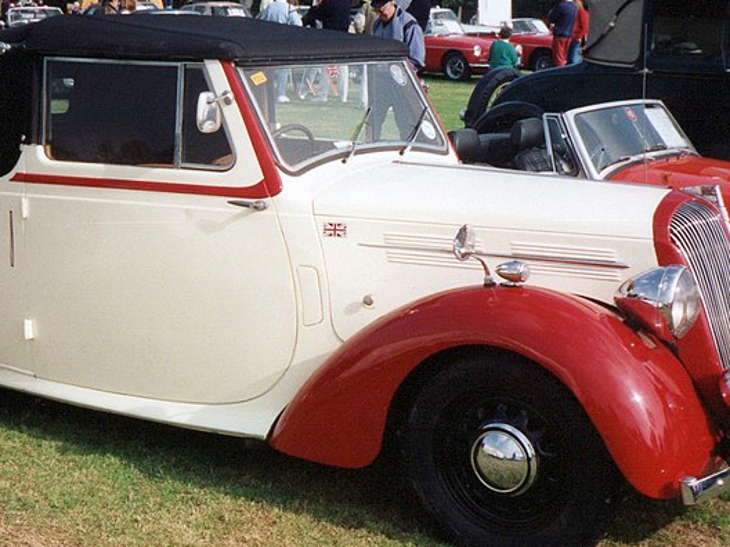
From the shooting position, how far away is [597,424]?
3.45 m

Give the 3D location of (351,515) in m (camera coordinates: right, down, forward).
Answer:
(-0.05, 0.92, 4.13)

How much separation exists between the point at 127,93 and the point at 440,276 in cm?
150

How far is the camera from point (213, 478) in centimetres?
442

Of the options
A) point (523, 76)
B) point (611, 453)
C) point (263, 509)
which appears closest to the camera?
point (611, 453)

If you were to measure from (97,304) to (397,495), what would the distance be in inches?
57.3

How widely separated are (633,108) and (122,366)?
3962 millimetres

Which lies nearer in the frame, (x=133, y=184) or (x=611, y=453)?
(x=611, y=453)

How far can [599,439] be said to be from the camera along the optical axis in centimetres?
354

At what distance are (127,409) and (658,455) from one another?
7.01ft

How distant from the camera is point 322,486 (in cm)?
441

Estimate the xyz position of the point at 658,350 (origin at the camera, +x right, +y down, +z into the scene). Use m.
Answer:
(0.97, 0.25, 3.70)

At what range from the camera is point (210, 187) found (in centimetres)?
424

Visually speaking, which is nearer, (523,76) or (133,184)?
(133,184)

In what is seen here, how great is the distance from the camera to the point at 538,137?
21.5 ft

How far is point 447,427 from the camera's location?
3.81m

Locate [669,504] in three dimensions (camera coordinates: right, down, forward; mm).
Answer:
(1166, 889, 4278)

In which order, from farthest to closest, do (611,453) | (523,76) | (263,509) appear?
(523,76)
(263,509)
(611,453)

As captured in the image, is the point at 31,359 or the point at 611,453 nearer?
the point at 611,453

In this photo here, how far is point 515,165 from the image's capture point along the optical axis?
669 centimetres

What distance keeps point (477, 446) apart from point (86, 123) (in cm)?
211

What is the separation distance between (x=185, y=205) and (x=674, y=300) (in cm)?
186

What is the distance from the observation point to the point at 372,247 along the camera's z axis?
13.4ft
